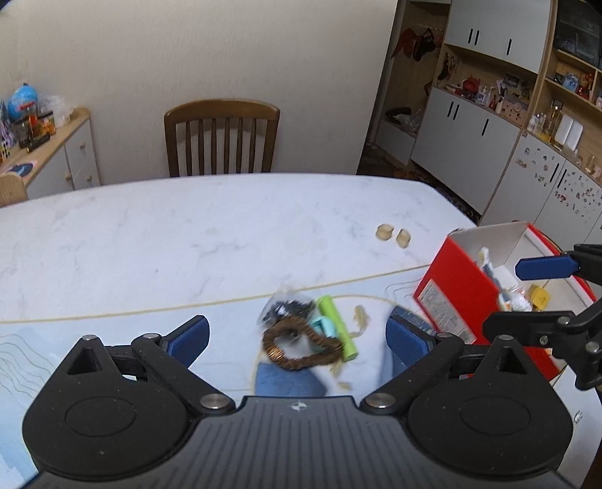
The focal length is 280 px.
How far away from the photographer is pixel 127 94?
81.0 cm

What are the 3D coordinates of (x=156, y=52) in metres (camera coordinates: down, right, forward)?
(-0.733, -0.521, 0.749)

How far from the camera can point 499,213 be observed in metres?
1.719

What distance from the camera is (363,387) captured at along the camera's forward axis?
25.7 centimetres

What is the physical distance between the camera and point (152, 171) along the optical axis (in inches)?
41.94

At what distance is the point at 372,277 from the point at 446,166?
2264 mm

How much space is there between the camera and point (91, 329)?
9.67 inches

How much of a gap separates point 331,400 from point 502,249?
0.499 m

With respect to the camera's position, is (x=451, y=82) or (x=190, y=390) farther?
(x=451, y=82)

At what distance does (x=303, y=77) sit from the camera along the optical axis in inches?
40.69

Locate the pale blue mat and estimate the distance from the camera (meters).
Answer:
(113, 320), 0.263 meters

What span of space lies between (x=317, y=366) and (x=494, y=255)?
366 mm

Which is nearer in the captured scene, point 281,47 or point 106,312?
point 106,312

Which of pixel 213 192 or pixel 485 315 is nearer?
pixel 485 315

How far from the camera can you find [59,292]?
0.267m

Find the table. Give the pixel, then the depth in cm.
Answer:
(188,233), 39.1 cm

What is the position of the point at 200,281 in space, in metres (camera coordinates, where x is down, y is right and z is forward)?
(0.037, -0.119, 0.330)

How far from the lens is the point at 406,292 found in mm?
370

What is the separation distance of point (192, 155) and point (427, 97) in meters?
2.303
